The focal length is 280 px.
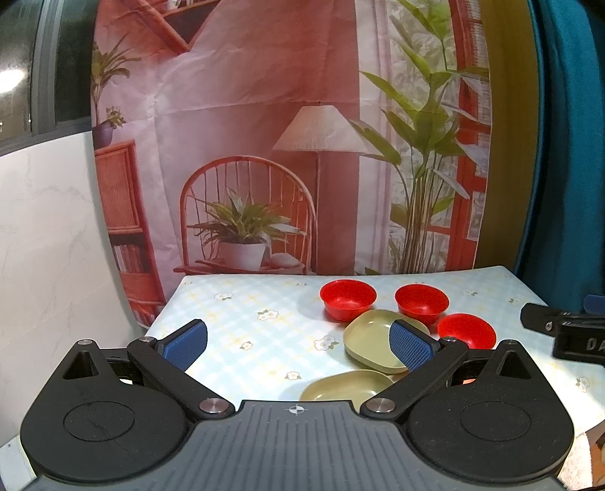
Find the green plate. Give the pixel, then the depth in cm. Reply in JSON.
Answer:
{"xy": [373, 340], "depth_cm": 50.4}

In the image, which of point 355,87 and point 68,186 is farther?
point 68,186

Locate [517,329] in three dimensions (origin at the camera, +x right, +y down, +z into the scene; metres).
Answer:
(0.489, 0.165, 0.471)

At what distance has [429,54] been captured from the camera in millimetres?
548

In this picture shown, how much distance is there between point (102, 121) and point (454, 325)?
1124 millimetres

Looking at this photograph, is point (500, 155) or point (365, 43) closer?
point (365, 43)

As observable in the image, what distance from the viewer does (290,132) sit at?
68.6cm

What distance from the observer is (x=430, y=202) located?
2.371 ft

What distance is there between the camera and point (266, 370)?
45.7 centimetres

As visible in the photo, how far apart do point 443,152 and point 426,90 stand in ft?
0.58

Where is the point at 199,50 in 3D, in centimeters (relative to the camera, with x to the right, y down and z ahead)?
(-27.0, -56.9, 59.7)

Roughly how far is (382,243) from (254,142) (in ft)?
1.50

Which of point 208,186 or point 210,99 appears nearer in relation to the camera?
point 210,99

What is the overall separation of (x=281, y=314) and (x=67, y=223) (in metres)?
0.89

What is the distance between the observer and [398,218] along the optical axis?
75.7cm

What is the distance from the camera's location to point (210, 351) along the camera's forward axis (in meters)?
0.50

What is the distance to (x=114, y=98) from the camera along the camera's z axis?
65.8cm

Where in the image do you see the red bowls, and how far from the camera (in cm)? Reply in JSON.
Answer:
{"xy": [348, 299], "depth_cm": 62.1}

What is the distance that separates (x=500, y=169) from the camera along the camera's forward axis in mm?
671
